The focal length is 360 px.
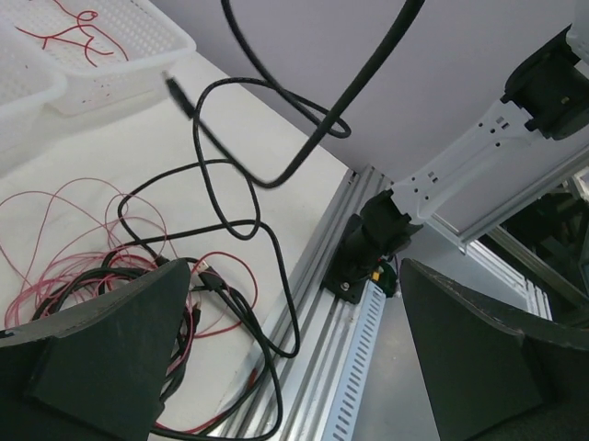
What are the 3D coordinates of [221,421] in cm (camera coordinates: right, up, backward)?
(-8.1, -20.9, -38.4)

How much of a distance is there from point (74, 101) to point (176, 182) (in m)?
0.17

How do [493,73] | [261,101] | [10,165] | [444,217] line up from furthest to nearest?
[444,217] → [261,101] → [493,73] → [10,165]

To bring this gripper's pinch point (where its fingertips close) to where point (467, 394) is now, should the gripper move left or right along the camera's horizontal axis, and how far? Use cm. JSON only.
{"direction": "right", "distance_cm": 4.5}

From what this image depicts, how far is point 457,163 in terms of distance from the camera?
0.47 meters

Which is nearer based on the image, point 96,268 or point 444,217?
point 96,268

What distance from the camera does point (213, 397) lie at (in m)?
0.40

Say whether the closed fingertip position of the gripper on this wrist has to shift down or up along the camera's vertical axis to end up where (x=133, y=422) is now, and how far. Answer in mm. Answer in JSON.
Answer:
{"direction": "down", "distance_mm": 39}

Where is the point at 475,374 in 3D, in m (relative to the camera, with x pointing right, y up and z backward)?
(0.044, -0.036, -0.087)

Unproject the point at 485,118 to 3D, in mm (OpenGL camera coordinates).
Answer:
(236, 134, -449)

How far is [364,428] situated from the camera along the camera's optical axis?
0.47m

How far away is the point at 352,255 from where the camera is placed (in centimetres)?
60.0

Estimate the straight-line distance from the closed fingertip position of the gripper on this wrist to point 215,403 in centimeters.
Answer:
31.7

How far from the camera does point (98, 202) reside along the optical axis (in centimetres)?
46.6

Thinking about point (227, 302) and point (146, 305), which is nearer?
point (146, 305)

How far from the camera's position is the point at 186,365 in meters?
0.40

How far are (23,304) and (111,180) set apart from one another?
0.646 feet

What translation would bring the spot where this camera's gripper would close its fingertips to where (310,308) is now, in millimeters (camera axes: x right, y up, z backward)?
(22, -105, -388)

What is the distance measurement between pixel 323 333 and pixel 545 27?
2.068 ft

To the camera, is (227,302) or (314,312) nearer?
(227,302)

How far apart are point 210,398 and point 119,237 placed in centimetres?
22.5

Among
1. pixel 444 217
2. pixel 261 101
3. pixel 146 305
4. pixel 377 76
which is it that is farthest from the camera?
pixel 444 217

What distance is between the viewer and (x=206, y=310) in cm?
45.4

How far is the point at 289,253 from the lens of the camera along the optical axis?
0.58 m

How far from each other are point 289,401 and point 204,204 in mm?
304

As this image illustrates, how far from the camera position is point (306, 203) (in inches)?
26.64

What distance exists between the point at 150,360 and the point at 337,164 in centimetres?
73.4
